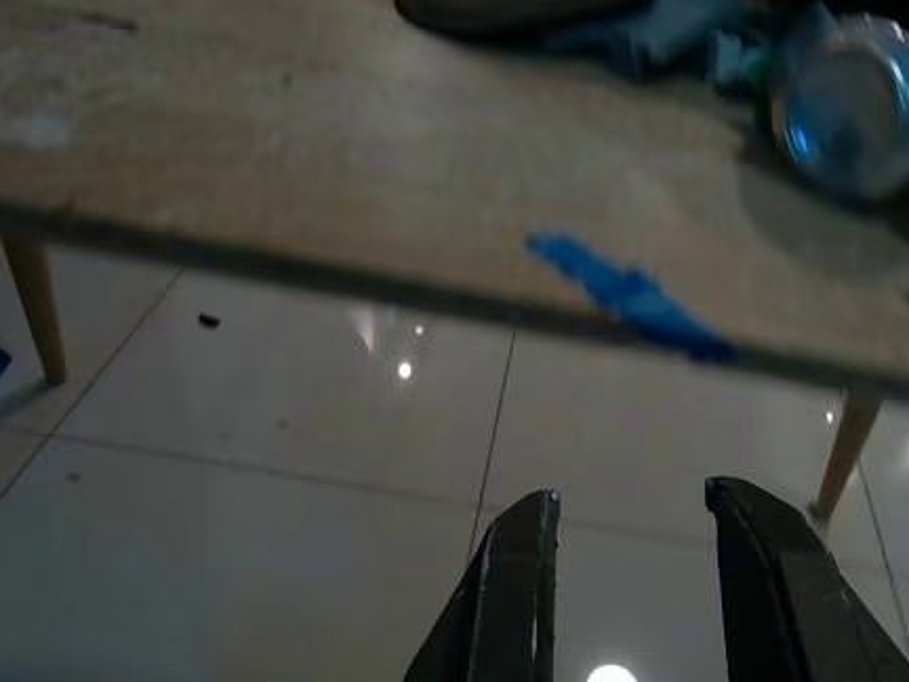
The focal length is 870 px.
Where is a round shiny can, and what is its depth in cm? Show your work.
Position in the image: (853, 89)
Edges: (830, 193), (877, 20)
Size in pixels = √((877 − 830)² + (193 − 20)²) = 179 px
Actual size ≈ 7.1 cm
Depth = focal length × actual size ÷ size in pixels = 870 × 7.1 ÷ 179 = 34.5 cm
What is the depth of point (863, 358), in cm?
24.2
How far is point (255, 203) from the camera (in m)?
0.25
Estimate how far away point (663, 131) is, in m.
0.34
